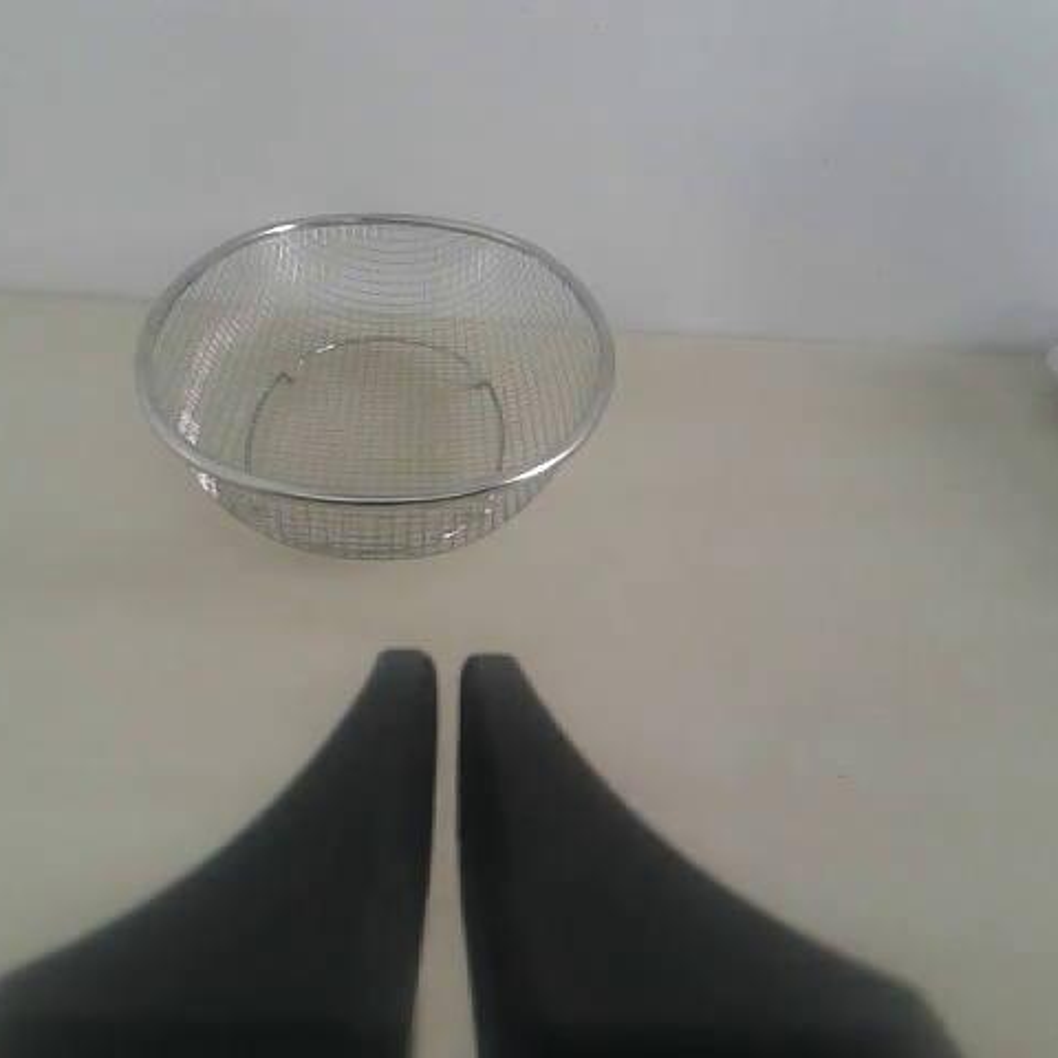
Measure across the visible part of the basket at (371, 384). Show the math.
Physical size: about 19.9 cm
Edge pixels: (139, 386), (611, 386)
Apparent size = 611 - 139 = 472 px
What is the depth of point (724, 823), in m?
0.354
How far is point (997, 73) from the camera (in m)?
0.578
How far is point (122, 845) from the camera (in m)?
0.338
